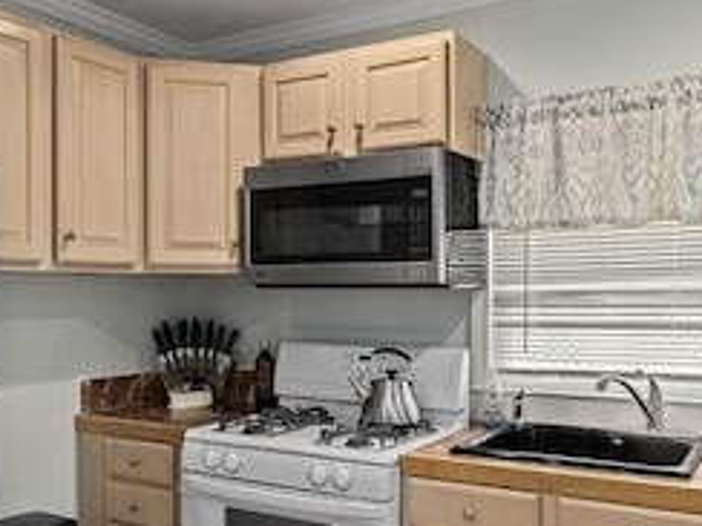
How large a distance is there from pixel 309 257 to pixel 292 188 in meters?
0.27

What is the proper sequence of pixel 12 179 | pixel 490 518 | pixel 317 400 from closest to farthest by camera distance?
pixel 490 518
pixel 12 179
pixel 317 400

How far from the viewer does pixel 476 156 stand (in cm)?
281

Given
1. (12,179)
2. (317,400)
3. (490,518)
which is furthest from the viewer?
(317,400)

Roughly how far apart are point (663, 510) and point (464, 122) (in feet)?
4.63

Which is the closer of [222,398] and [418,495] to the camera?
[418,495]

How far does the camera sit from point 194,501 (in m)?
2.61

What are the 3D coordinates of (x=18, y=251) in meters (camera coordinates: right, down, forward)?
(-1.08, -0.03, 2.55)

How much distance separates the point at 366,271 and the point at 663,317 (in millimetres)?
993

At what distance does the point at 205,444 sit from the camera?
8.57 ft

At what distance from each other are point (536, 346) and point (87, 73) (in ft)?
6.19

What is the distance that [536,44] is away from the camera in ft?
9.25

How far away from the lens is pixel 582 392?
2666 mm

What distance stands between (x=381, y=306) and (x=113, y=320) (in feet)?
3.72

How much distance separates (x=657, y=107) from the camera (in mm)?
2522

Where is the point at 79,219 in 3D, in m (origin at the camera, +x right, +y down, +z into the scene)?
(-0.96, -0.15, 2.77)

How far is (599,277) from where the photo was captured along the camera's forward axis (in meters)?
2.70

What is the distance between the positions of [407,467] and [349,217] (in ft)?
2.98

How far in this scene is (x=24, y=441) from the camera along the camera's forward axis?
9.40 feet

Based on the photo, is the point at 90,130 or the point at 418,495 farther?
the point at 90,130

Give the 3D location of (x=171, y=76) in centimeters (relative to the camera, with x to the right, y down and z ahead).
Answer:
(-69, -71, 302)

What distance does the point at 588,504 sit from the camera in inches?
80.4

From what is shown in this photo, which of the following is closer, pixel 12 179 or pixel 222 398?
pixel 12 179
